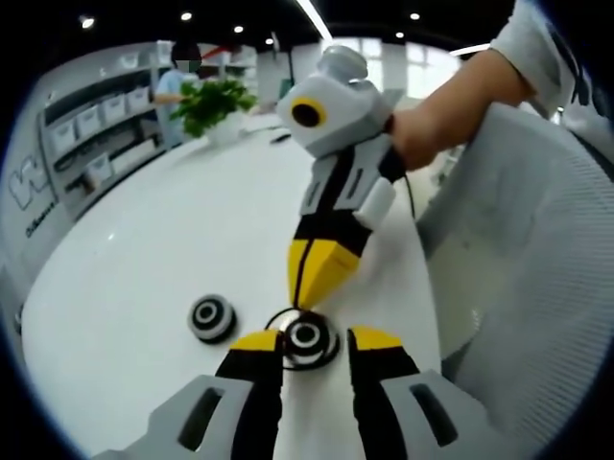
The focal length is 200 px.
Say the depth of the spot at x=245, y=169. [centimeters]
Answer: Approximately 43.7 cm.
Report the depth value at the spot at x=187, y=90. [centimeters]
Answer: Approximately 53.0 cm.
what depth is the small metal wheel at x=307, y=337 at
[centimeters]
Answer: Approximately 12.6 cm.
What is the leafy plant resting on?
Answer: The leafy plant is in a pot on the white table.
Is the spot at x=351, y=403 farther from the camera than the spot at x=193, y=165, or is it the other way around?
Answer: The spot at x=193, y=165.
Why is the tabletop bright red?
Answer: It isn't red; it's white.
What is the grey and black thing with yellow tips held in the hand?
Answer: It appears to be a hand-held gripper.
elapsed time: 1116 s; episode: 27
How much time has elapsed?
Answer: The elapsed time is 1116 s.
